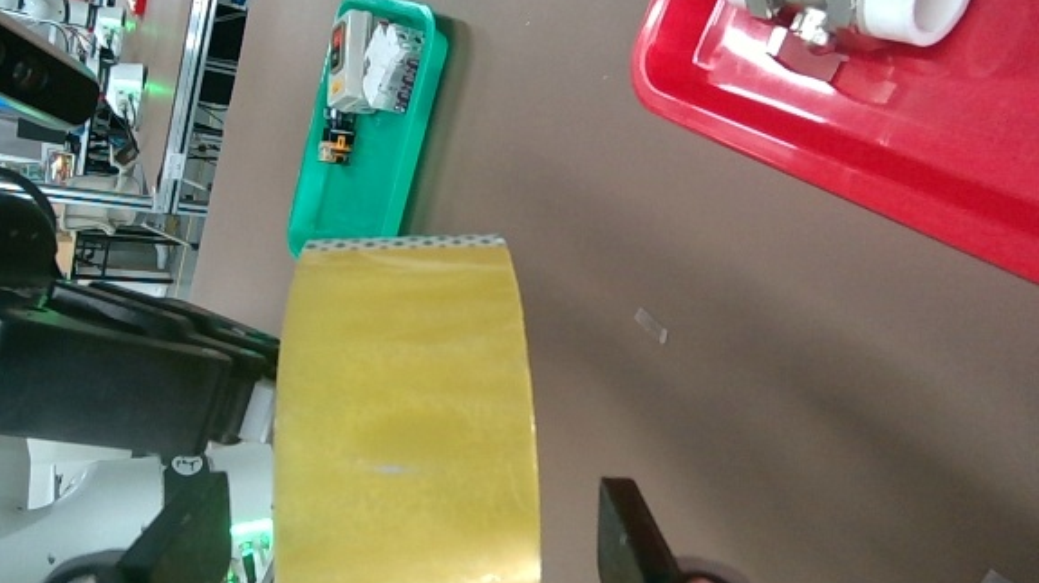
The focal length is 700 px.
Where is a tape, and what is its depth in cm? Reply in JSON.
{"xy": [409, 441], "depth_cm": 13.4}
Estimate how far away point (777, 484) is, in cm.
34.6
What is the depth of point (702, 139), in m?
0.41
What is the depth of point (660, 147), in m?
0.43
